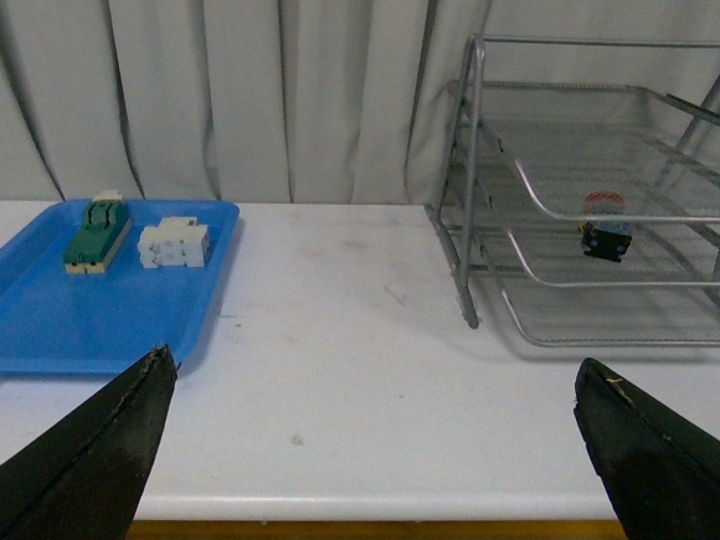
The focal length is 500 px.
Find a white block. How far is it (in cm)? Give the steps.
Location: (173, 245)
Edge pixels: (138, 242), (209, 242)
Size in pixels = 209 - 138 = 71 px
Physical size: about 8.0 cm
Distance = focal length * physical size / size in pixels = 500 * 8.0 / 71 = 56.3 cm
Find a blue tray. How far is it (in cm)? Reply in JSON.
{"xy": [39, 317], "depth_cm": 51.6}
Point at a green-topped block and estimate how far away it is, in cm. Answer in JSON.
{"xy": [98, 236], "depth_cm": 58.9}
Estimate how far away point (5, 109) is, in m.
0.64
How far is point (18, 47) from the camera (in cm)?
60.9
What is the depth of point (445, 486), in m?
0.36
